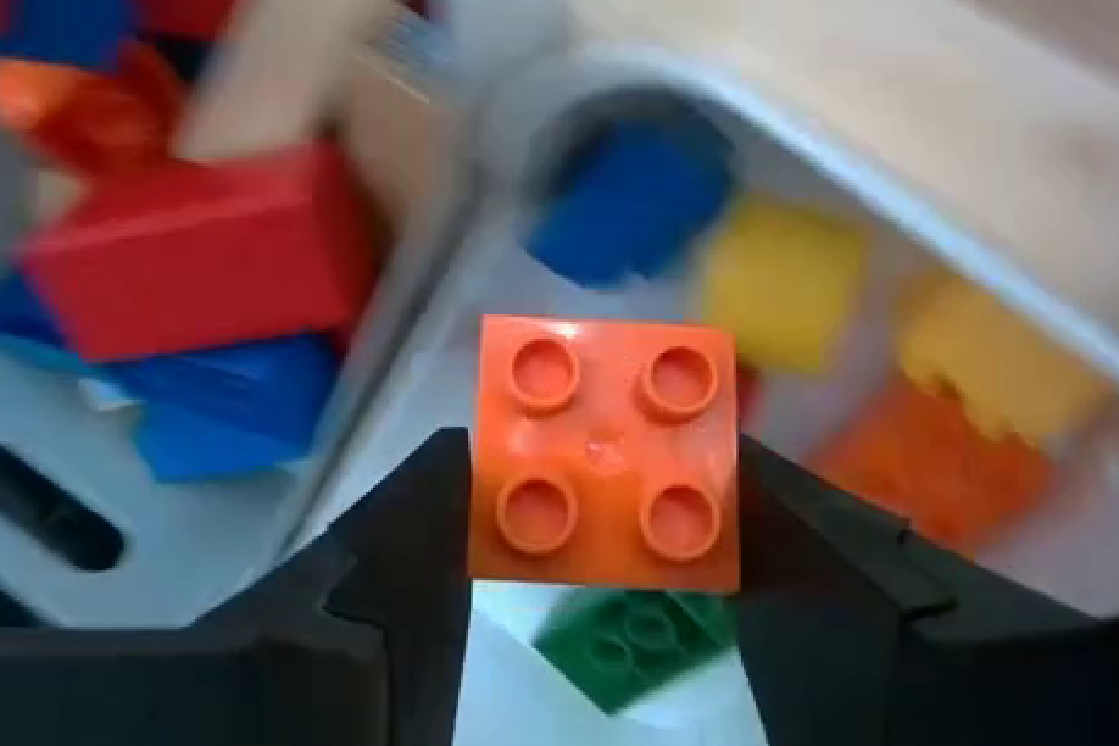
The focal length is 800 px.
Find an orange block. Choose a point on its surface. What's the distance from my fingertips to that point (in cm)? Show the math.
Where the fingertips would meet: at (600, 461), depth ≈ 10.9 cm
Orange block: at (608, 452), depth ≈ 9.1 cm
Forward = object depth - fingertip depth = 9.1 - 10.9 = -1.8 cm
Right of the fingertips ≈ -0.1 cm
Down from the fingertips ≈ -0.4 cm
Straight-line distance = √(forward² + right² + down²) = √((-1.8)² + (-0.1)² + (-0.4)²) = 1.8 cm
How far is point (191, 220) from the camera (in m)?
0.16
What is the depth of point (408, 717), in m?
0.07
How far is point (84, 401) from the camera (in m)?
0.24
